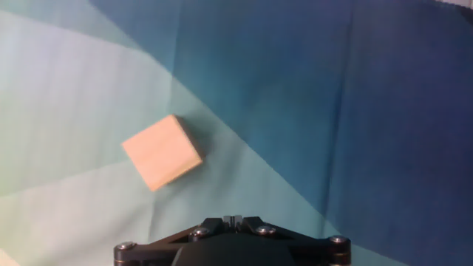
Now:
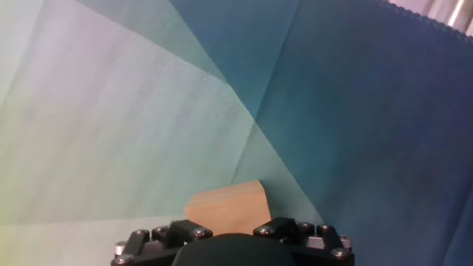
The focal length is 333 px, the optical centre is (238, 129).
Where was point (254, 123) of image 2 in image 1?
[173, 77]
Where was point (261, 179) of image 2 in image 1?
[185, 116]
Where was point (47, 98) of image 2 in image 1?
[13, 93]
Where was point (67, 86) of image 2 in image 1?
[26, 81]
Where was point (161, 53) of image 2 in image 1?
[90, 41]
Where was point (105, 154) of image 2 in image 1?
[66, 125]
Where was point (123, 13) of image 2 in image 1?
[55, 17]
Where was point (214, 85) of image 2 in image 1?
[136, 55]
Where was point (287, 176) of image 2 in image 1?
[207, 111]
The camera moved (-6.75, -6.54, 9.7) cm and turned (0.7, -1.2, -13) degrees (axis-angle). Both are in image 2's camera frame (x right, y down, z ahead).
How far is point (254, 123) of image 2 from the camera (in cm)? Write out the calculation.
Same point in image 1: (173, 77)
Lens distortion: small
With the camera's turn undone = (173, 77) rotated by (-0.7, 1.2, 13) degrees = (193, 69)
Disparity in x = 193 - 254 = -61 px
Pixels from centre = 193 - 238 = -45 px
Depth = (focal length * move right - pixels from centre * move ahead) / disparity = (333 * (-6.75) - (-45) * 9.7) / (-61) = (-2247.75 - (-436.5)) / (-61) = -1811.25 / (-61) = 29.7 cm
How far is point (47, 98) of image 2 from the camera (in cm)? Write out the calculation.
Same point in image 1: (13, 93)
Lens distortion: small
With the camera's turn undone = (13, 93) rotated by (-0.7, 1.2, 13) degrees = (37, 49)
Disparity in y = 49 - 98 = -49 px
Pixels from centre = 49 - 129 = -80 px
Depth = (focal length * move down - pixels from centre * move ahead) / disparity = (333 * (-6.54) - (-80) * 9.7) / (-49) = (-2177.82 - (-776)) / (-49) = -1401.82 / (-49) = 28.6 cm
